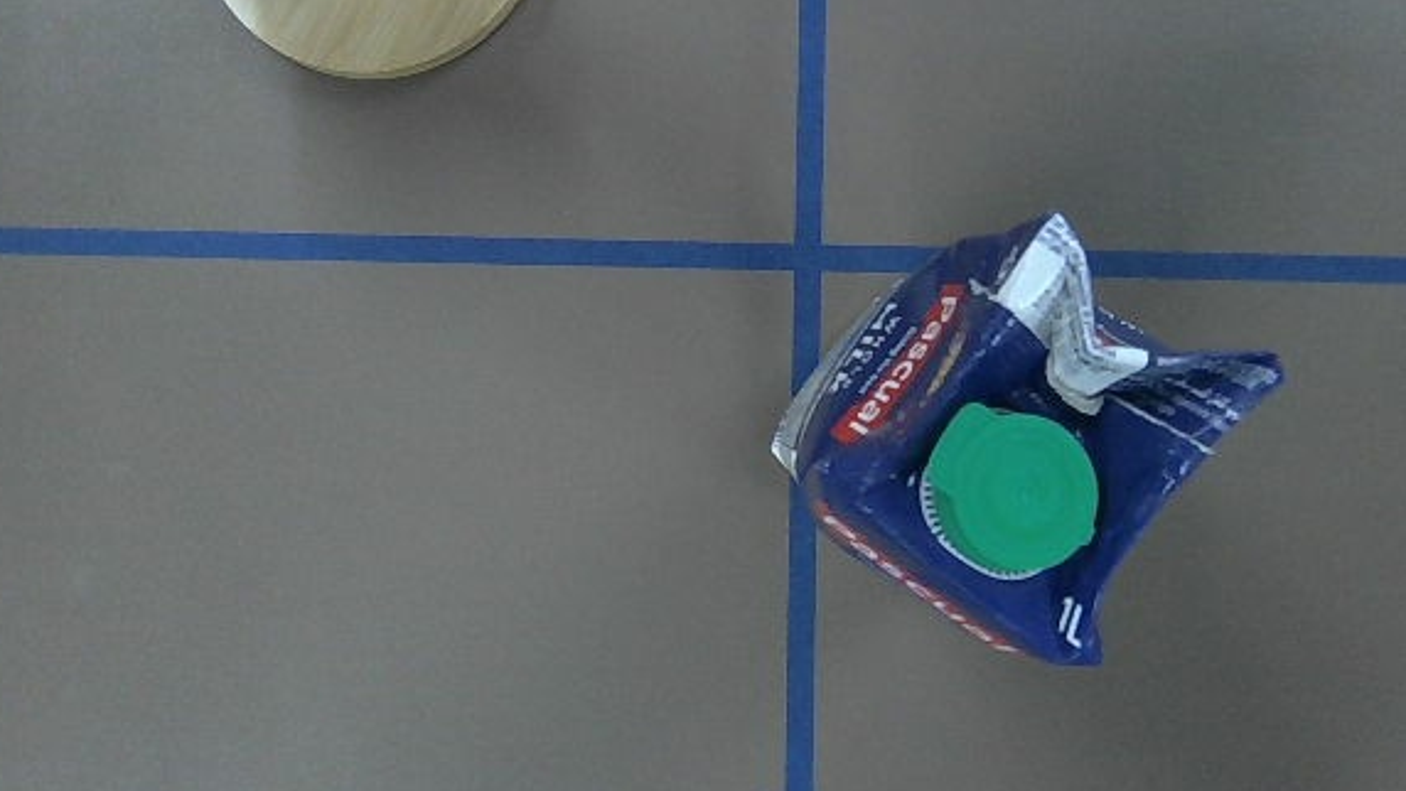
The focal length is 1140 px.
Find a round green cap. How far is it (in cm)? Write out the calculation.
Location: (1013, 480)
Opposite edges: (928, 477), (1094, 510)
Apparent size = sqrt((1094 - 928)**2 + (510 - 477)**2) = 169 px
True size ~ 3.4 cm
Distance from the camera = focal length * true size / apparent size = 1140 * 3.4 / 169 = 22.9 cm
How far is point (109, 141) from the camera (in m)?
0.422
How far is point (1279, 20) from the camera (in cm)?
42.1
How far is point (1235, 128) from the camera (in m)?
0.420
